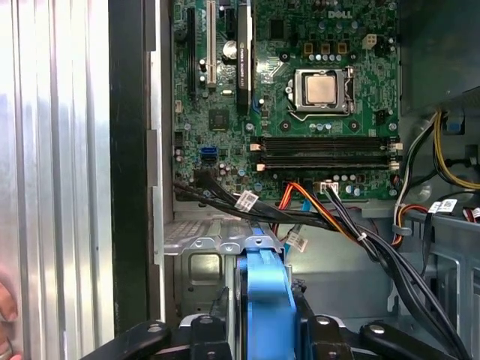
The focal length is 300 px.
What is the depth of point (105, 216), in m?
0.331
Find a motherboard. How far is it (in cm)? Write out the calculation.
Location: (286, 84)
Edges: (174, 100), (397, 100)
Size in pixels = 397 − 174 = 223 px
True size ≈ 24.4 cm
Distance = focal length × true size / size in pixels = 300 × 24.4 / 223 = 32.8 cm
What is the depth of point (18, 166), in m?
0.329
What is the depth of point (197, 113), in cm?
31.7
